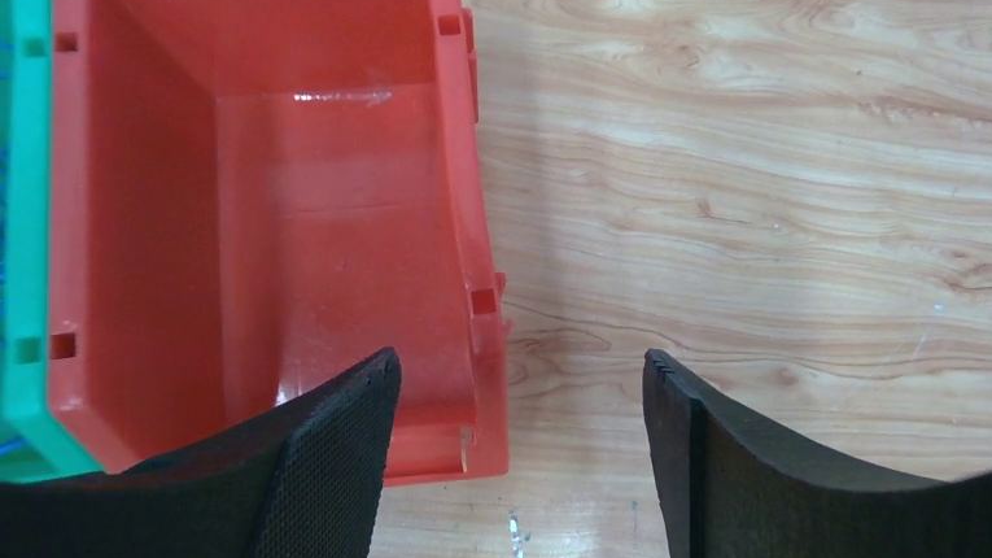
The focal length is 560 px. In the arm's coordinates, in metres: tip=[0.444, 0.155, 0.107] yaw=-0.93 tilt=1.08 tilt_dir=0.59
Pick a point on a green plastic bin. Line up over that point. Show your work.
Green plastic bin: at (43, 454)
Spot straight below the gripper: (514, 380)
Gap right in the image ≈ -0.137 m
Gap up in the image ≈ -0.024 m
Image right, in the arm's axes = (cos(yaw), sin(yaw)) = (cos(-0.93), sin(-0.93)) = (0.598, -0.802)
Image up, in the arm's axes = (-sin(yaw), cos(yaw)) = (0.802, 0.598)
Move = gap right * image right + gap up * image up = -0.137 * (0.598, -0.802) + (-0.024) * (0.802, 0.598) = (-0.101, 0.096) m
Goal = tip + move = (0.444, 0.155) + (-0.101, 0.096) = (0.343, 0.251) m
Distance to move = sqrt((-0.101)^2 + 0.096^2) = 0.139 m
Already lined up (within 0.02 m)? 0.139 >= 0.02, so no
